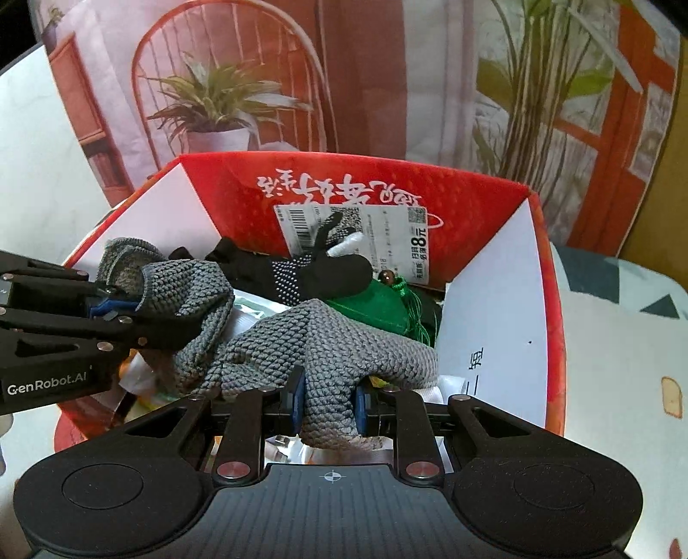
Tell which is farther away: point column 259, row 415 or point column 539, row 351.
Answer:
point column 539, row 351
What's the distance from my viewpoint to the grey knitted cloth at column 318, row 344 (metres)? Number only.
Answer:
0.129
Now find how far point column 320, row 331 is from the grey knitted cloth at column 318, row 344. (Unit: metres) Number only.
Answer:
0.007
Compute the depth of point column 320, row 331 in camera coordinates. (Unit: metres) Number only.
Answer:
0.134
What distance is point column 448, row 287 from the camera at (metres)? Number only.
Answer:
0.263
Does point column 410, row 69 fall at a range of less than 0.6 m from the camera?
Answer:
yes
